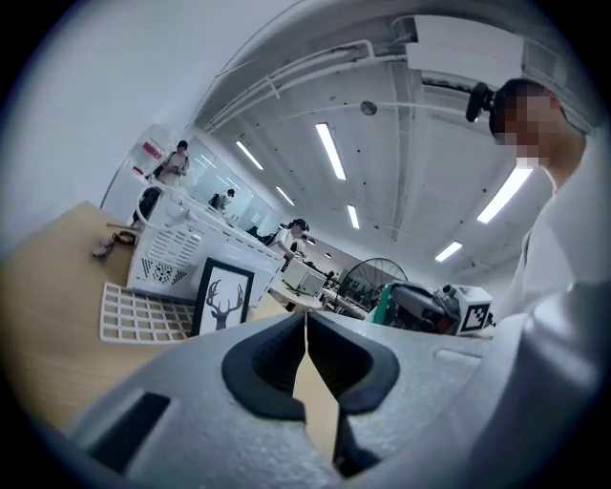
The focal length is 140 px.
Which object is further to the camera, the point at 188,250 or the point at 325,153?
the point at 325,153

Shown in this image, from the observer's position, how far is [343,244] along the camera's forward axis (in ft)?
17.72

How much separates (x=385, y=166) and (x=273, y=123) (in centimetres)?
319.4

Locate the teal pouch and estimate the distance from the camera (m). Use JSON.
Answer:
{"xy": [383, 304], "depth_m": 0.219}

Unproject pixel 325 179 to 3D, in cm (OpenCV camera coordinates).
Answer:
(64.5, -205.7, 457.0)

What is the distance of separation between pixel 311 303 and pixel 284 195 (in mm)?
5564

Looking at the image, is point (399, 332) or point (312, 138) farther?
point (312, 138)

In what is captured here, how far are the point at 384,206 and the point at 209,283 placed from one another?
4592mm

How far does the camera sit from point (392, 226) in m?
4.17

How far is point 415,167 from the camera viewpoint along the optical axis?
84.55 inches

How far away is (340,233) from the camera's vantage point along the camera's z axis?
5.58m

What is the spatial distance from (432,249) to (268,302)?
5286 mm

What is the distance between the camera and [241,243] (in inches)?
15.38

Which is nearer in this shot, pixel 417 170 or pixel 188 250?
pixel 188 250

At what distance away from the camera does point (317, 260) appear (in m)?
5.72

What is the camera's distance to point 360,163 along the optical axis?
3.14 m

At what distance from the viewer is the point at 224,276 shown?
327 mm

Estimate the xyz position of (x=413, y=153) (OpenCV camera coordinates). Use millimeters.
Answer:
(1889, -1528, 1938)
